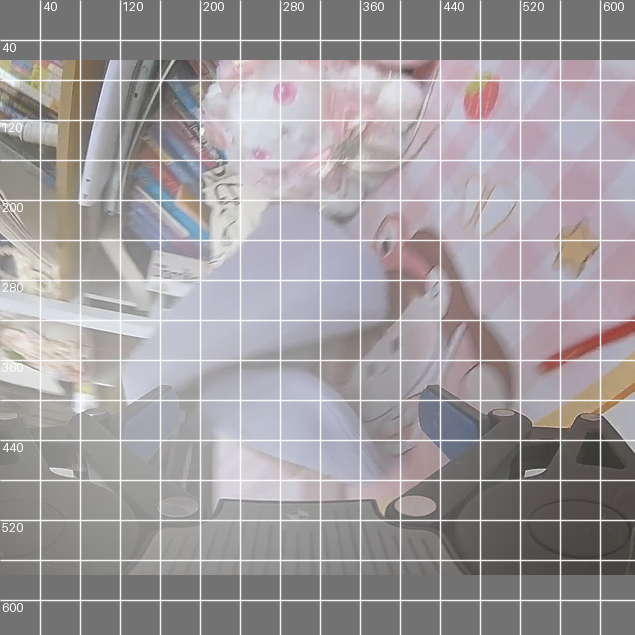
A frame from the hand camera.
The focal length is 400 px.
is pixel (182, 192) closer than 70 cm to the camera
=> yes
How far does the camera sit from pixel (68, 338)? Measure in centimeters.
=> 66.6
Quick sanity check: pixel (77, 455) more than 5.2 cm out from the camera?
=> yes
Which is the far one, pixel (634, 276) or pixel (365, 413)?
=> pixel (365, 413)
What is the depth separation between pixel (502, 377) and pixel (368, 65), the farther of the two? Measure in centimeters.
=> 7.2
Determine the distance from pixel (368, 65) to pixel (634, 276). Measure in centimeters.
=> 25.2
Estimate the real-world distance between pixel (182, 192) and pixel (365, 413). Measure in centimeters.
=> 39.6
